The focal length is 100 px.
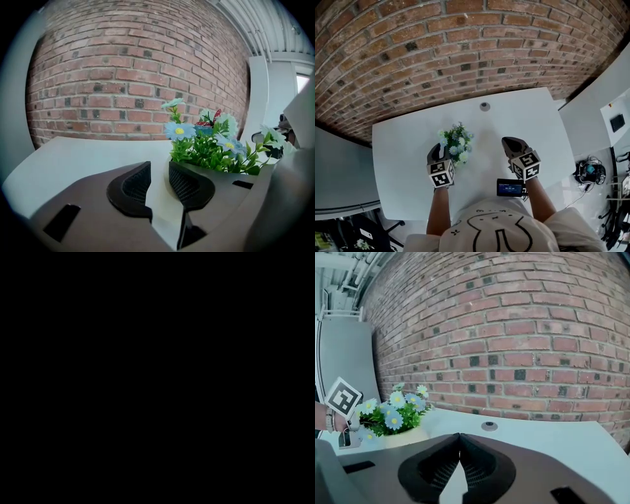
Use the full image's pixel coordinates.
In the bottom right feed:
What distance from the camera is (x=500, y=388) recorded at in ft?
1.270

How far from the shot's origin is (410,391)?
0.579 m

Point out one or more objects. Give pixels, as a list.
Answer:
- flowers (394, 408)

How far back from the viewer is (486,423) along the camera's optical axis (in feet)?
1.163

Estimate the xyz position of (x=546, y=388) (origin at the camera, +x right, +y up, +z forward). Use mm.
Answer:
(284, -32, 325)

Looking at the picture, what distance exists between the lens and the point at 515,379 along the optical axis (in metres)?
0.362

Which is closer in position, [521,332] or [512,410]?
[521,332]

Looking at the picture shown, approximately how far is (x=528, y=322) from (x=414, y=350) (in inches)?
23.09

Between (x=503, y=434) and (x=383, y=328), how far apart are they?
1139 millimetres

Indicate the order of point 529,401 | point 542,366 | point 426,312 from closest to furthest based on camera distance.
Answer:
point 542,366, point 529,401, point 426,312

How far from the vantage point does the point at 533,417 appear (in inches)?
13.95

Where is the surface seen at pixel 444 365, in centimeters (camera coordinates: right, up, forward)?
(-13.4, 6.4, 45.6)

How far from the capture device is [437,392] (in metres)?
0.497

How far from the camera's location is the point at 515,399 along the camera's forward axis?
1.219 ft

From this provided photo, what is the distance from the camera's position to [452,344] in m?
0.428

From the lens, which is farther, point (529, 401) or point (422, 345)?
point (422, 345)

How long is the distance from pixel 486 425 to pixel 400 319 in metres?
0.833

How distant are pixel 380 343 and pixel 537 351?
3.746 feet
